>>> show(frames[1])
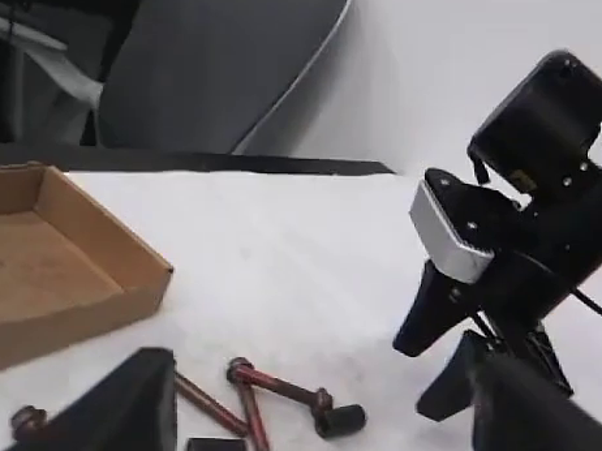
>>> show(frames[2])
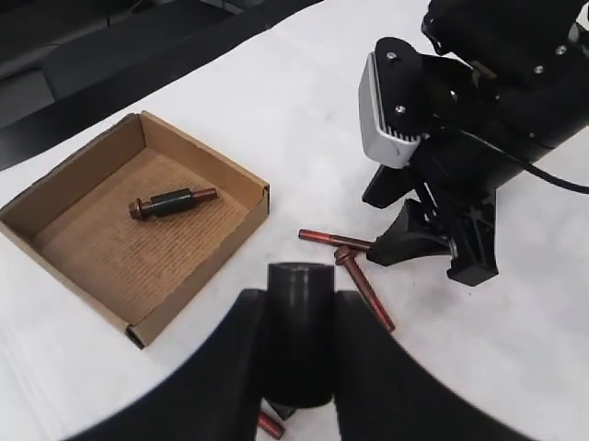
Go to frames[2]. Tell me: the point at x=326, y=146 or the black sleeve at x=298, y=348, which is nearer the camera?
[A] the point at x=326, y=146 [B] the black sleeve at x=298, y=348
[B]
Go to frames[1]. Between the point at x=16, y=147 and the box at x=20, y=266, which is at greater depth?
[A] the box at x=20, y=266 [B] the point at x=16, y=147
[B]
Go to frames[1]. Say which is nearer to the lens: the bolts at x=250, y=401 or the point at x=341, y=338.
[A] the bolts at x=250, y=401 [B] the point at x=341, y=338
[A]
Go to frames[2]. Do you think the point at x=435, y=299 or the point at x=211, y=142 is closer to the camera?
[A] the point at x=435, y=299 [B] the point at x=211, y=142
[A]
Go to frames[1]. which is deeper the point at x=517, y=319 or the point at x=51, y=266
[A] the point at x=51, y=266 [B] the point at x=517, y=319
[A]
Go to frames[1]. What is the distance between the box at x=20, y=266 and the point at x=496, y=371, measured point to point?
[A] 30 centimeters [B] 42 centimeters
[B]
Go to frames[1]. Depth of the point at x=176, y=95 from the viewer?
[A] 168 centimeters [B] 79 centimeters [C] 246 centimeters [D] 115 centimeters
[D]
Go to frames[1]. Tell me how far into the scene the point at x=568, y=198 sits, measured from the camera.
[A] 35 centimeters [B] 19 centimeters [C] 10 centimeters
[A]
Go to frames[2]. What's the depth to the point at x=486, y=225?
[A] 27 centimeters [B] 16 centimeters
[A]
